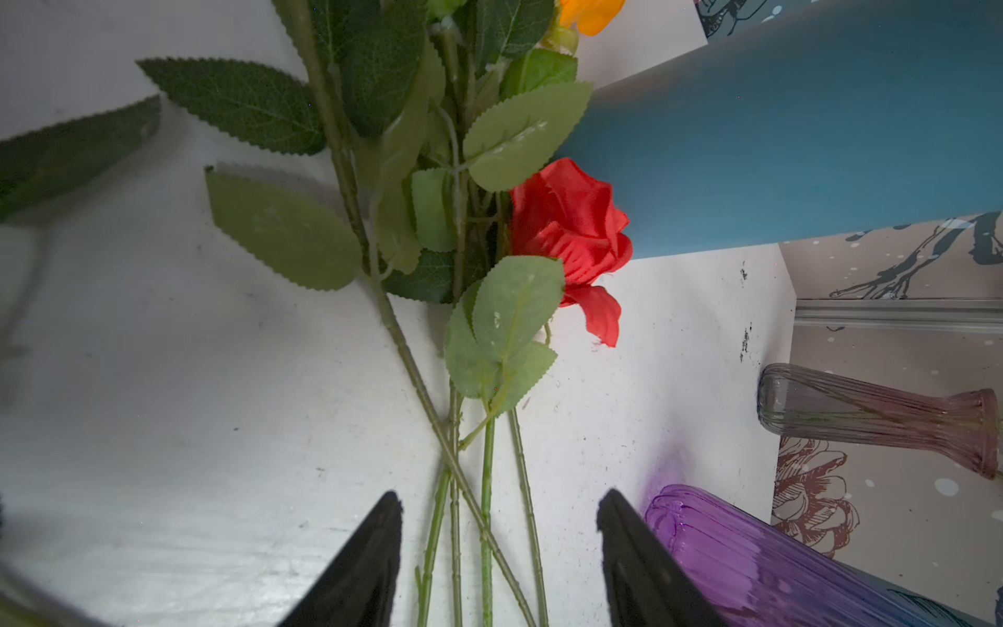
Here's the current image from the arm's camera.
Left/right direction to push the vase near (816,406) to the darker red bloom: left.
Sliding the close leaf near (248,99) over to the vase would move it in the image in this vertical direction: down.
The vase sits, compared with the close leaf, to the right in the photo.
